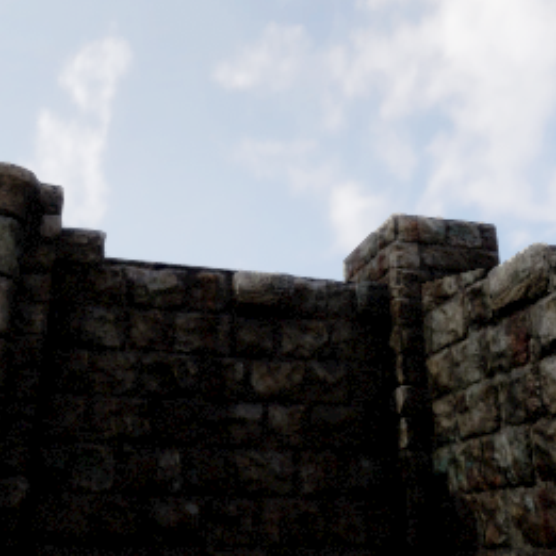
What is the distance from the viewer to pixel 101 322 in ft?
22.4

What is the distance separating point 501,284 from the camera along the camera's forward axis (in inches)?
252

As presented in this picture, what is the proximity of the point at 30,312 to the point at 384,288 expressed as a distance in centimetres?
388

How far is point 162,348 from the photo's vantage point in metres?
6.94

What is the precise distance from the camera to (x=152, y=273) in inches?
284

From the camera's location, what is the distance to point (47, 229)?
22.0 ft

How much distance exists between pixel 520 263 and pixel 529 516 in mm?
2055

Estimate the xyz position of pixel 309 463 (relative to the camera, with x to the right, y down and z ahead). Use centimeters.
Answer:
(28, 189, 698)

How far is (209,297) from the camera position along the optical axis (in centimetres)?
732

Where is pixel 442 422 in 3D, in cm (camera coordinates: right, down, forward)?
(155, 145, 702)

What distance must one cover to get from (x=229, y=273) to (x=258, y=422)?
1.65 meters

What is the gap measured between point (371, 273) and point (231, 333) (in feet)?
6.65

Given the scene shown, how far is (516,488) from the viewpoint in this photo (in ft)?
19.2

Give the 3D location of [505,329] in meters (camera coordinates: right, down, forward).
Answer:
(1.90, 0.47, 6.31)

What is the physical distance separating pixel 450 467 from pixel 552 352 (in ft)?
5.52

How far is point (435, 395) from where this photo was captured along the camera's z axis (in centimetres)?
721

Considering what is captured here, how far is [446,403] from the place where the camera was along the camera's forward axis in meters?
7.00

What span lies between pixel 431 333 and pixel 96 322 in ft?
11.4
